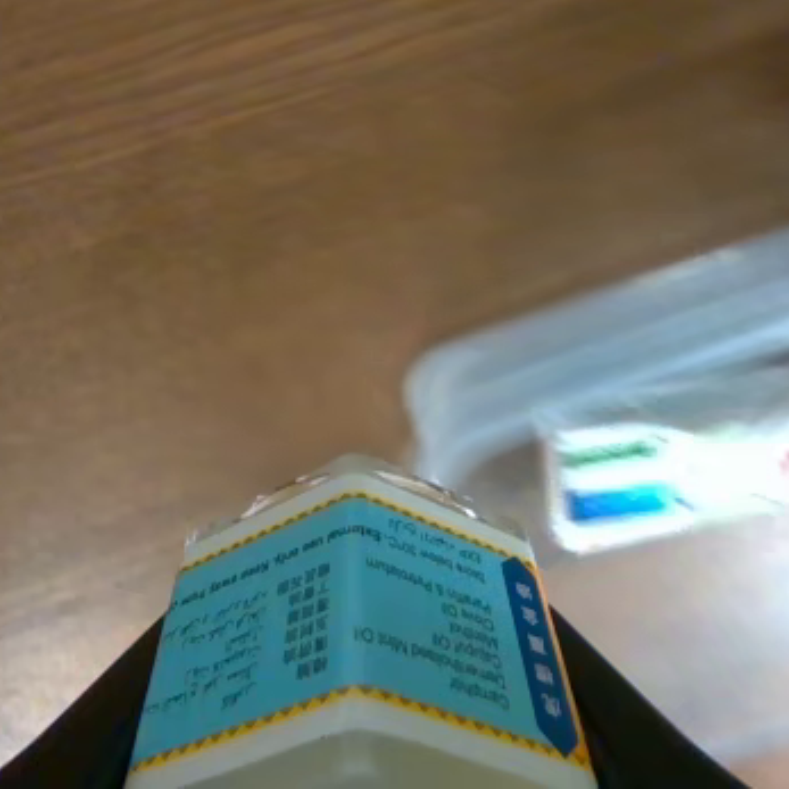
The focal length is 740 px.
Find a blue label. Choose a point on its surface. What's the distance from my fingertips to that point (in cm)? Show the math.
Where the fingertips would meet: pixel (361, 642), depth: about 9.5 cm
Blue label: pixel (362, 599), depth: about 6.7 cm
Forward = object depth - fingertip depth = 6.7 - 9.5 = -2.8 cm
Right of the fingertips: about 0.0 cm
Down from the fingertips: about -1.4 cm
Straight-line distance = sqrt(forward^2 + right^2 + down^2) = sqrt((-2.8)^2 + 0.0^2 + (-1.4)^2) = 3.1 cm
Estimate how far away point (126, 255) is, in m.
0.27
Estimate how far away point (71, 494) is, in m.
0.29
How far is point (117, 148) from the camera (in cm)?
25.5
